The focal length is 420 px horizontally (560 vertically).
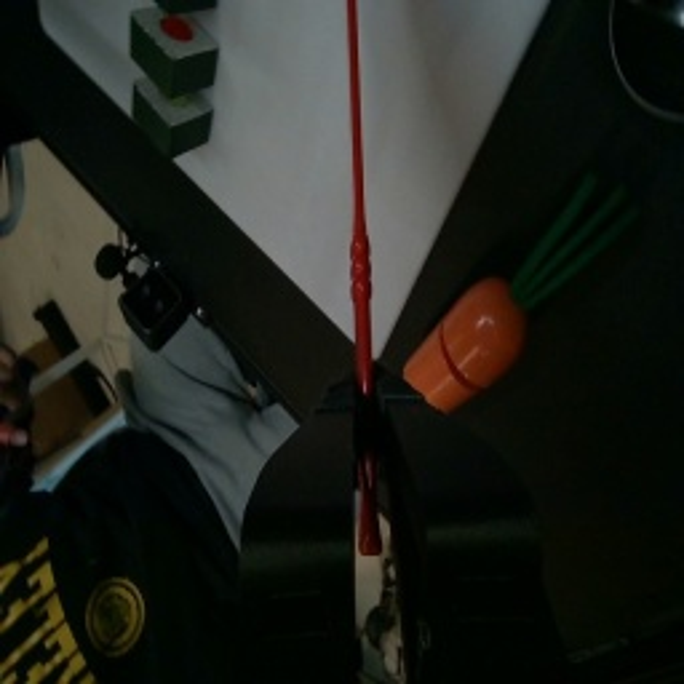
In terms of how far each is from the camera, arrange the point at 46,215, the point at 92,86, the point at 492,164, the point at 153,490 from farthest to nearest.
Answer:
the point at 46,215 → the point at 153,490 → the point at 92,86 → the point at 492,164

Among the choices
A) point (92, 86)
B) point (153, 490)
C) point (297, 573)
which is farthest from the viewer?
point (153, 490)

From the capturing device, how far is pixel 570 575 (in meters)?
0.274

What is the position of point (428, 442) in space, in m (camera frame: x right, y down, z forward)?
(0.019, 0.017, 0.093)

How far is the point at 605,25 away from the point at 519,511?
0.527 feet

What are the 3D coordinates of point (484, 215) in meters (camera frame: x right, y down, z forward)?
(0.073, -0.050, 0.216)

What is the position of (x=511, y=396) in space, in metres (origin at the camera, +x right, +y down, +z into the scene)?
(0.099, 0.024, 0.248)

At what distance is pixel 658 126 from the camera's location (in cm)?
16.3

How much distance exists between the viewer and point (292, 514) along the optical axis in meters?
0.073

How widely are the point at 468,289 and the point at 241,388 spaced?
48.8 centimetres

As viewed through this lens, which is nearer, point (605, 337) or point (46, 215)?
point (605, 337)

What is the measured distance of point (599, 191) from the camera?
0.597 feet

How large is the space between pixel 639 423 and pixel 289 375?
0.250 metres

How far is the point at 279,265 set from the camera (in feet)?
1.032

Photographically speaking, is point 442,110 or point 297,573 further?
point 442,110

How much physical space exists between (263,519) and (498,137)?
18.1 centimetres

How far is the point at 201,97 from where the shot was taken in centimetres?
28.6

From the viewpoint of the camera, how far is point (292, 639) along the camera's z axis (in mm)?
66

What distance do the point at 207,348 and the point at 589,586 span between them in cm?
53.8

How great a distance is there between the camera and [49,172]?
1559mm

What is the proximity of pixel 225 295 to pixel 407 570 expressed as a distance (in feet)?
0.998

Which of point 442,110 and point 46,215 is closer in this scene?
point 442,110

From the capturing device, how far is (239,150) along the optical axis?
11.56 inches
